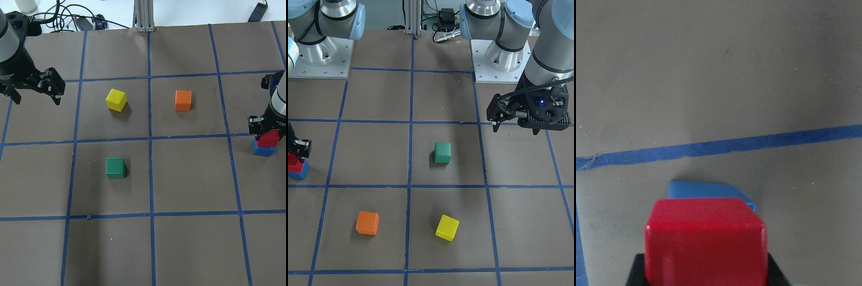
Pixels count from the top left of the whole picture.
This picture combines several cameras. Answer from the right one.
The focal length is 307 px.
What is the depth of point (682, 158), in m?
0.22
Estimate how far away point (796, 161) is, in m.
0.23
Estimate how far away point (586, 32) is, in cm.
20.3
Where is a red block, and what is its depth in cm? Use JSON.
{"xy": [705, 258], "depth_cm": 12.4}
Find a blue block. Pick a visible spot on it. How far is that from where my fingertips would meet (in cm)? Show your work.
Where the fingertips would meet: at (701, 269), depth ≈ 16.0 cm
Blue block: at (707, 190), depth ≈ 21.7 cm
Ahead = object depth − fingertip depth = 21.7 − 16.0 = 5.7 cm
Right of the fingertips ≈ 0.8 cm
Down from the fingertips ≈ -3.5 cm
Straight-line distance = √(ahead² + right² + down²) = √(5.7² + 0.8² + (-3.5)²) = 6.7 cm
